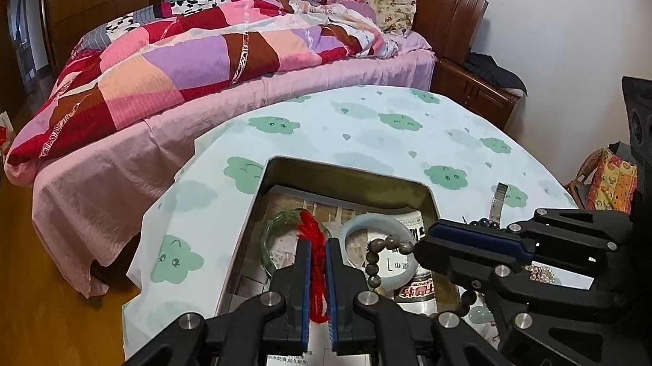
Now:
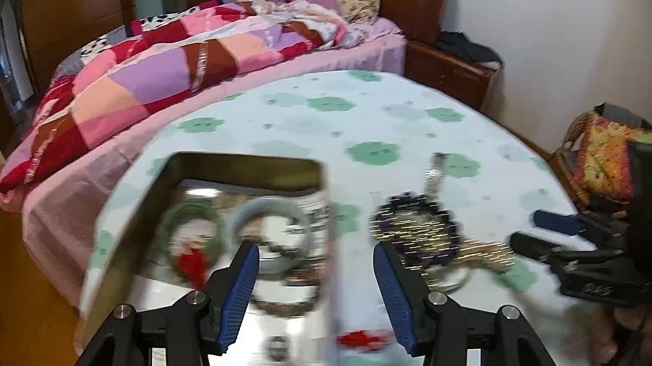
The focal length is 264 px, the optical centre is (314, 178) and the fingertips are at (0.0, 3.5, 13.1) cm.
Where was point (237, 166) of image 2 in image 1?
[330, 177]
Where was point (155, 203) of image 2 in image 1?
[254, 211]
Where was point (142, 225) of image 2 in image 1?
[246, 236]
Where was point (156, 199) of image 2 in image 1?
[256, 207]
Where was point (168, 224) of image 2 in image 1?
[267, 235]
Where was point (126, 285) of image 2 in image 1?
[223, 307]
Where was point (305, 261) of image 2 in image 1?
[413, 279]
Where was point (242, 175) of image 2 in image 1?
[335, 187]
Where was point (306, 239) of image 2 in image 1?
[413, 258]
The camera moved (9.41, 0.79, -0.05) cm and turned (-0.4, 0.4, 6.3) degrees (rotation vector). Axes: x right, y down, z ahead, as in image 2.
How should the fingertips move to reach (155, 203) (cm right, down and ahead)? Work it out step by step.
Same point in image 1: (254, 211)
Lens distortion: too large to triangulate
Depth ≈ 19.8 cm
Right of the camera ≈ -13.8 cm
Down from the camera ≈ 2.2 cm
From the fingertips = (right, down, depth) - fingertips = (-13.8, 2.2, 19.8) - (0.0, 3.5, 13.1) = (-13.8, -1.3, 6.7) cm
If I closed now, would that point be between the fingertips? no
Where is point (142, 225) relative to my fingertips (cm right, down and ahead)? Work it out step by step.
Same point in image 1: (246, 236)
Lens distortion: too large to triangulate
Depth ≈ 17.7 cm
Right of the camera ≈ -13.9 cm
Down from the camera ≈ 3.8 cm
From the fingertips = (right, down, depth) - fingertips = (-13.9, 3.8, 17.7) - (0.0, 3.5, 13.1) = (-13.9, 0.3, 4.6) cm
If I closed now, would that point be between the fingertips? no
